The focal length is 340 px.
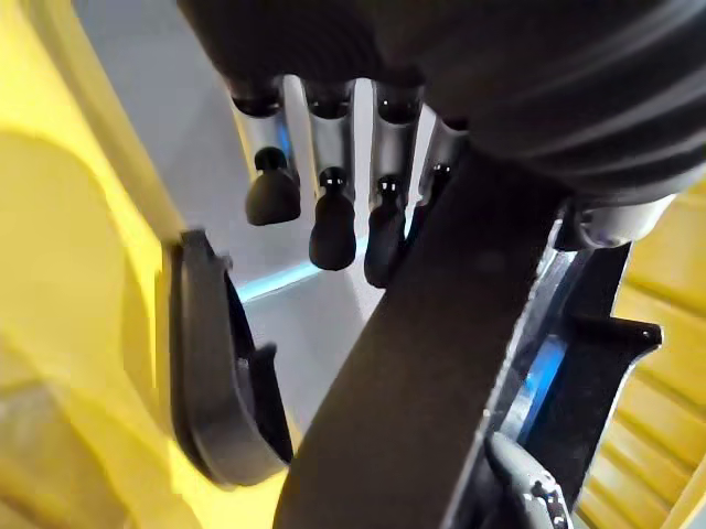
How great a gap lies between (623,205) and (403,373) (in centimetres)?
7.0

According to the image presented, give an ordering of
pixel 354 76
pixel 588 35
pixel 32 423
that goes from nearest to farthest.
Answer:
pixel 588 35 → pixel 354 76 → pixel 32 423

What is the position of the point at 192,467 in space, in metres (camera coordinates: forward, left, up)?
(0.209, 0.102, -0.111)

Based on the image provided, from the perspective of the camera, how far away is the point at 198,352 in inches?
9.33

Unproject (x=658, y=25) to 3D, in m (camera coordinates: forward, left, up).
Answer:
(0.036, -0.031, 0.027)

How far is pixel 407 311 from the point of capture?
11.5cm

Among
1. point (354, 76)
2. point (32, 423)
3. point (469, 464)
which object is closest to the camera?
point (354, 76)

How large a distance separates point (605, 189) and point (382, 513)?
3.66 inches

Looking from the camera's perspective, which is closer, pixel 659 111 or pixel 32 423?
pixel 659 111

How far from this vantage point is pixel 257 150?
0.122m

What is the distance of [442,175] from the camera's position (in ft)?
0.331

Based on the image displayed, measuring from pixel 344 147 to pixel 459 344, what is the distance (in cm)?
8.0

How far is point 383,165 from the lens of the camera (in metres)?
0.131

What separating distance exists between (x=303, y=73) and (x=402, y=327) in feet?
0.251

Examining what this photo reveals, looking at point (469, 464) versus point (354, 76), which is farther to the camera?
point (469, 464)

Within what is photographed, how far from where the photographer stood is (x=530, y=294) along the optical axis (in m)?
0.074

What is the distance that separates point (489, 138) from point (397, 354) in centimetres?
7.0

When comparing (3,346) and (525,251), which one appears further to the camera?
(3,346)

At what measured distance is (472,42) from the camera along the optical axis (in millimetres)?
49

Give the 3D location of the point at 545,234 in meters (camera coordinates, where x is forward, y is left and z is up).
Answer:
(0.071, -0.038, 0.010)

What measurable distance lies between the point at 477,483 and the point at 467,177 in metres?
0.103

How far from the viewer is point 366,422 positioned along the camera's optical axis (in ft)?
0.350

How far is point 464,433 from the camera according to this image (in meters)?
0.091
